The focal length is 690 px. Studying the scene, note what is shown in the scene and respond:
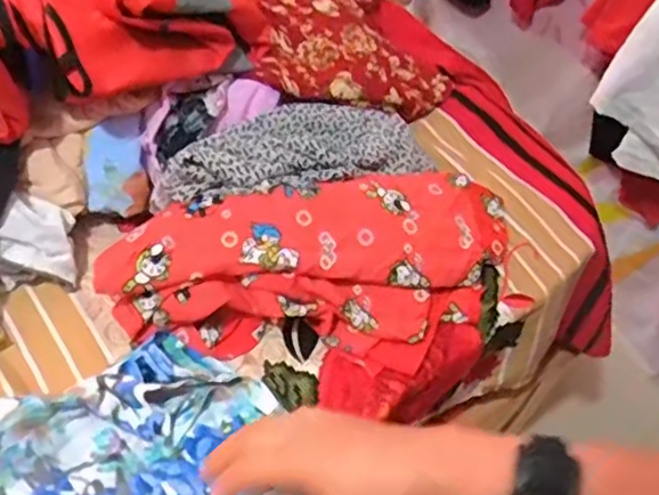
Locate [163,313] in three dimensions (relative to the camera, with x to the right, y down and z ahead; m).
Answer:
(-0.129, 0.051, 0.533)

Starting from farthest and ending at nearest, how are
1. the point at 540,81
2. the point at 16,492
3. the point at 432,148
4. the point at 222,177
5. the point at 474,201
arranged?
the point at 540,81 > the point at 432,148 > the point at 474,201 > the point at 222,177 > the point at 16,492

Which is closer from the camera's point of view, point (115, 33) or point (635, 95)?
point (115, 33)

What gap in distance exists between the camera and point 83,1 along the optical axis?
553 millimetres

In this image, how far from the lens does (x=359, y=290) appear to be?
0.567 meters

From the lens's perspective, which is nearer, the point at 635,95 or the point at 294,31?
the point at 294,31

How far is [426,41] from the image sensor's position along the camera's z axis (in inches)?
31.09

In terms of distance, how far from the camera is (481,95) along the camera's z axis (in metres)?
0.746

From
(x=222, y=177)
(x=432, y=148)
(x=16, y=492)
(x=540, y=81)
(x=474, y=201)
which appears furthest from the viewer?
(x=540, y=81)

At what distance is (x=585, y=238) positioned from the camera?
655mm

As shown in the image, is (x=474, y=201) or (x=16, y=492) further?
(x=474, y=201)

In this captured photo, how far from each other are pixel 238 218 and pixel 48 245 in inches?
6.65

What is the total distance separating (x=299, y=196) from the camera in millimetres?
569

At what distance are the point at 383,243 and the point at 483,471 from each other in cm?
22.3

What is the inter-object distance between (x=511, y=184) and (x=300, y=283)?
26.3cm

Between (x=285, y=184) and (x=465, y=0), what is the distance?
27.41 inches

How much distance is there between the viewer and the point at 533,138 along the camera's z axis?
28.09 inches

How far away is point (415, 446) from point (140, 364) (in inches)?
8.69

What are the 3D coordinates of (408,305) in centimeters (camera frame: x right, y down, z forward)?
(6.5, 4.7, 56.5)

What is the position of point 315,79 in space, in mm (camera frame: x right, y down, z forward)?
(-13, -158, 643)

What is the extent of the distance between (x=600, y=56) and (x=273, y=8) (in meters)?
0.508

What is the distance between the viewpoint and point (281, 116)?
2.032 ft

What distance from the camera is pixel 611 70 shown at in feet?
2.681
